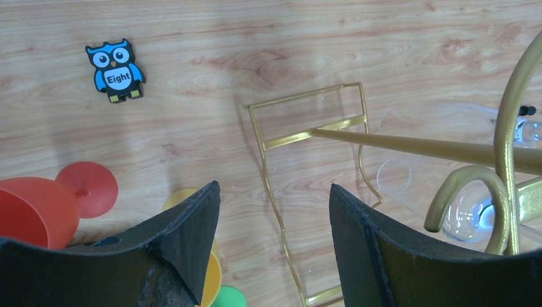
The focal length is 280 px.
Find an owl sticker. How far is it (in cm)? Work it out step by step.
Location: (119, 76)
Opposite edges: (109, 43), (124, 100)
Apparent span = √((124 - 109)² + (100 - 43)²) = 59 px
Physical span ≈ 6.7 cm
Distance from the camera = focal length · physical span / apparent span = 280 · 6.7 / 59 = 31.8 cm
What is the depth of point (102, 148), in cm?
35.5
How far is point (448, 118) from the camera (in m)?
0.454
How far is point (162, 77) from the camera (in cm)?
35.9
